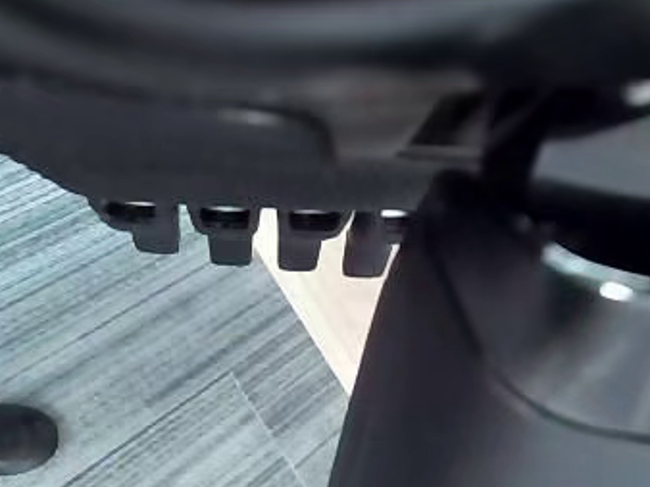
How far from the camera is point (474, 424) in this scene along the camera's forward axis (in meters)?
0.05

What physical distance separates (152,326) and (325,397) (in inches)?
8.96

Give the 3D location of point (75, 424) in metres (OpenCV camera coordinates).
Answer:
(-0.252, 0.181, 0.537)

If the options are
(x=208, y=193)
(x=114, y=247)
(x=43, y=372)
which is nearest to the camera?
(x=208, y=193)

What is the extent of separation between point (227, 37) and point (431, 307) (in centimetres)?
2.8

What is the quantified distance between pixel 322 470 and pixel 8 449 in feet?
1.13

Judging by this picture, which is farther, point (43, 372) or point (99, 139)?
point (43, 372)

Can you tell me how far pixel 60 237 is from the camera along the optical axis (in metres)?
0.58

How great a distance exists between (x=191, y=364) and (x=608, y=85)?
60.6cm

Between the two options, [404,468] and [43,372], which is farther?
[43,372]

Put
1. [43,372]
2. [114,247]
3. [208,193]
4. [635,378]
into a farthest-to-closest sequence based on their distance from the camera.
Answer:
[114,247], [43,372], [208,193], [635,378]

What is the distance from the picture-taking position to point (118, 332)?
1.918ft

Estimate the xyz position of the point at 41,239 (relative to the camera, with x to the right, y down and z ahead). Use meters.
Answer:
(-0.294, -0.005, 0.575)

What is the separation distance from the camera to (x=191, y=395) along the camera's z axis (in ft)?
1.97

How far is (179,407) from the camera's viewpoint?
1.942 ft

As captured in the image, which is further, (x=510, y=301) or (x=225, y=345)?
(x=225, y=345)

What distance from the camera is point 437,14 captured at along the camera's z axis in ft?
0.15

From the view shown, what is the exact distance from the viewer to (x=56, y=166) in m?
0.07

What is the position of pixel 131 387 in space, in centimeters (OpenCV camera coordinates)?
(-20.5, 15.2, 57.4)

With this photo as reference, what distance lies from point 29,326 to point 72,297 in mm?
51

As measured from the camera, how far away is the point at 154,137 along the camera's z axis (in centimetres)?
5.7

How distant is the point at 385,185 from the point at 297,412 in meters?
0.63

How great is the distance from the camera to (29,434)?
0.51 m
